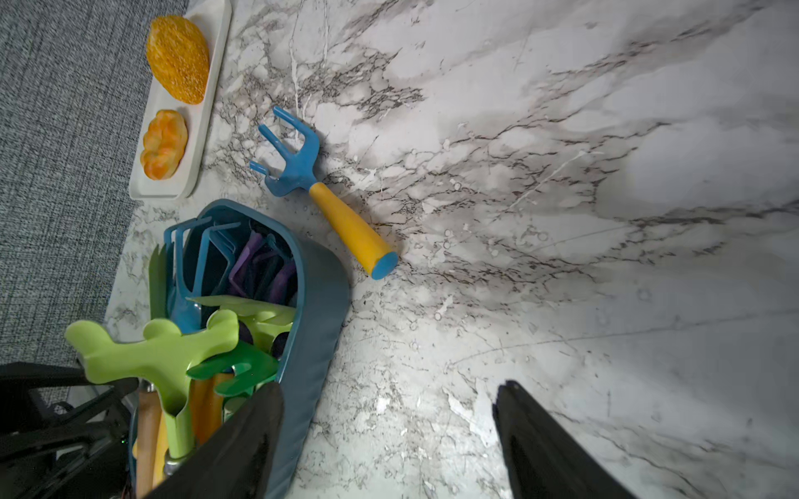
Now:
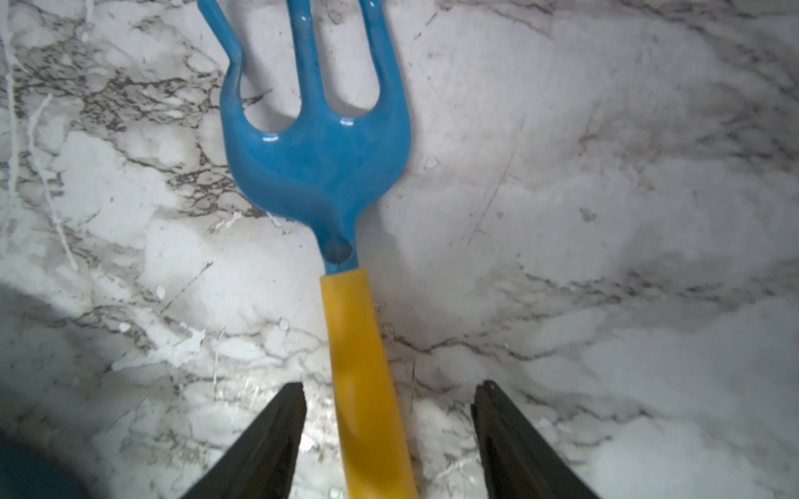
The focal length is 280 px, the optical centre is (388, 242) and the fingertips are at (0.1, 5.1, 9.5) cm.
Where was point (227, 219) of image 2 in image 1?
[384, 113]
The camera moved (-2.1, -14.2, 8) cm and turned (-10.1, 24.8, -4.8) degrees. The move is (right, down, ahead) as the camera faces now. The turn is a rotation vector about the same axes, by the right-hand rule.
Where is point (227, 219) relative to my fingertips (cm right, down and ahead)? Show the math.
In image 1: (384, 113)
Lens distortion: small, but non-square pixels can throw off triangulation
Depth ≈ 12.4 cm
Right of the camera = (x − centre x) × depth ÷ focal length = (227 − 388) × 12.4 ÷ 280 = -7.1 cm
Down from the camera = (y − centre y) × depth ÷ focal length = (219 − 242) × 12.4 ÷ 280 = -1.0 cm
Offset = (right, down, depth) − fingertips = (-7.1, -1.0, 12.4) − (0.1, 5.1, 9.5) = (-7.2, -6.1, 2.9) cm
Would the fingertips close on that exact spot? no
